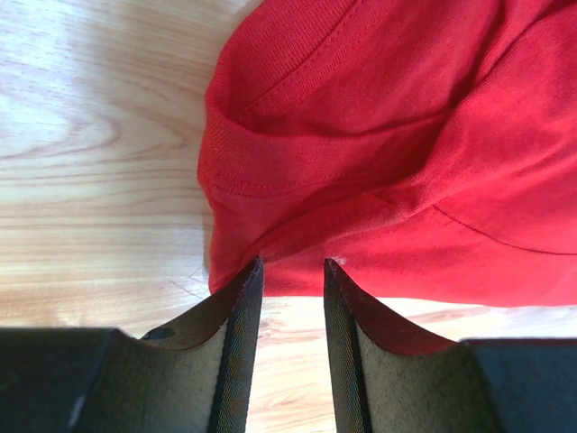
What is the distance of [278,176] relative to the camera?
0.123m

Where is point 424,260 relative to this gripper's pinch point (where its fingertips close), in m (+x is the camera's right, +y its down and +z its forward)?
(0.071, 0.002, 0.040)

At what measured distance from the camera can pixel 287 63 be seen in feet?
0.331

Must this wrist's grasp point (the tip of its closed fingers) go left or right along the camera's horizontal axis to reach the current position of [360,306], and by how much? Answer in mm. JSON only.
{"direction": "right", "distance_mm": 19}

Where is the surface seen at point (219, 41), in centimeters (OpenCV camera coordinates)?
(-2.0, -4.7, 9.3)

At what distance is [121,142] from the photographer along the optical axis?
0.102 m

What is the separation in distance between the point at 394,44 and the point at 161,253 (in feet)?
0.354

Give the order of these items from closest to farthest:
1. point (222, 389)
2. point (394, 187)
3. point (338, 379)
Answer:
point (222, 389), point (338, 379), point (394, 187)

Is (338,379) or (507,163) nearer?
(338,379)

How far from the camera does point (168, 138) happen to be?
106 mm

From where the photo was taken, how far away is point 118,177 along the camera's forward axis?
4.28 inches

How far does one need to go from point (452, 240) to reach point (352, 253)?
6.0cm

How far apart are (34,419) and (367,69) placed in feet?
0.365

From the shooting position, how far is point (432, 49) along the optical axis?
0.108 meters

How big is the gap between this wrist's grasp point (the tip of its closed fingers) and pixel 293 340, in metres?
0.079

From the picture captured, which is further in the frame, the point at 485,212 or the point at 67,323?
the point at 485,212

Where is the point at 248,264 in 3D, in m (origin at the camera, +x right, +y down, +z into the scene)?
(-0.018, 0.018, 0.136)

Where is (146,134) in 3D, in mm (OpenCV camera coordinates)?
(-44, -25, 103)

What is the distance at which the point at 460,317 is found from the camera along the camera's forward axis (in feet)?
0.872

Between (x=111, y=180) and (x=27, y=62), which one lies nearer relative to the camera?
(x=27, y=62)

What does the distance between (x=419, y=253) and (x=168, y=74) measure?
0.146 meters

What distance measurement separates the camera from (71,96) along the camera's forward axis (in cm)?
9.0

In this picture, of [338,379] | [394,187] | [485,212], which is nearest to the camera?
[338,379]

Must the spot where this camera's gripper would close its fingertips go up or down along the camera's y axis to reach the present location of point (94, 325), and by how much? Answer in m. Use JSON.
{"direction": "down", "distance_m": 0.024}

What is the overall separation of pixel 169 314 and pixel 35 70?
0.108 metres

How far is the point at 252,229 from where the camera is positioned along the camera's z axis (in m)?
0.137

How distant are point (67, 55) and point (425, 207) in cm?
13.3
